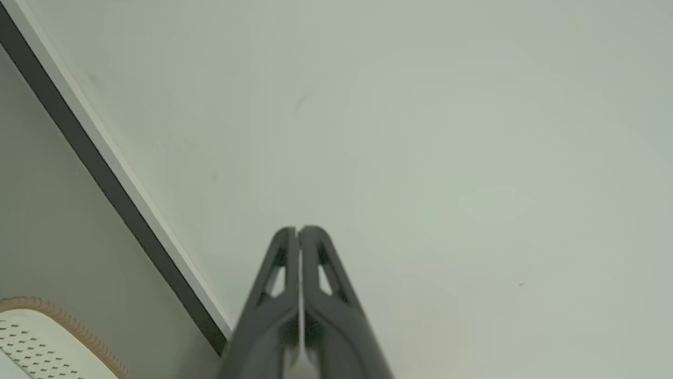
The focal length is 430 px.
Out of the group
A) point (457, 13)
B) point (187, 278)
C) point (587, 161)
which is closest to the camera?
point (457, 13)

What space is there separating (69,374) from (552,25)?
2.252ft

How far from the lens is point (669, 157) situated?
1.989 feet

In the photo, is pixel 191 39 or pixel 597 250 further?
pixel 597 250

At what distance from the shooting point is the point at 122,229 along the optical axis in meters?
0.71

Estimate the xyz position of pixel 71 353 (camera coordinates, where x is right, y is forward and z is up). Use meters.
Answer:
(-0.282, 0.416, -0.175)

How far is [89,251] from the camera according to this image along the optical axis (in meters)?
0.62

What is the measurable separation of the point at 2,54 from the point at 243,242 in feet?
1.50

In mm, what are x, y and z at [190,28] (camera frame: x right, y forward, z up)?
(-191, 547, 211)

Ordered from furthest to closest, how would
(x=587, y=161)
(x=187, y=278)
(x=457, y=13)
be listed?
(x=187, y=278), (x=587, y=161), (x=457, y=13)

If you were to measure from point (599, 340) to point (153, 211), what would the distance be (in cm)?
82.2

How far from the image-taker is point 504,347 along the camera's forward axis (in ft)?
2.70

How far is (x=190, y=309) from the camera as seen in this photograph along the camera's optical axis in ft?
2.70

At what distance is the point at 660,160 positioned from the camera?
0.61 m

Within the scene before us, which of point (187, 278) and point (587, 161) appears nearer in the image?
point (587, 161)

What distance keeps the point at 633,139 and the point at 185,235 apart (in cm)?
68.7

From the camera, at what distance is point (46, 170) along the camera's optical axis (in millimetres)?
586

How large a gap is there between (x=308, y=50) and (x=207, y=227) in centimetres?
35.1

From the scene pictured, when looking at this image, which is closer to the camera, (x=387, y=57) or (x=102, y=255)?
(x=387, y=57)

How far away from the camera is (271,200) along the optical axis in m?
0.68

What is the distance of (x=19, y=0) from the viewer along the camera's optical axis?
1.734 feet

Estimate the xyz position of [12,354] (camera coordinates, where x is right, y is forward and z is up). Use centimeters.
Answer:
(-34.8, 41.1, -17.8)

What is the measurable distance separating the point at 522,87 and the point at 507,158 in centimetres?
10.1
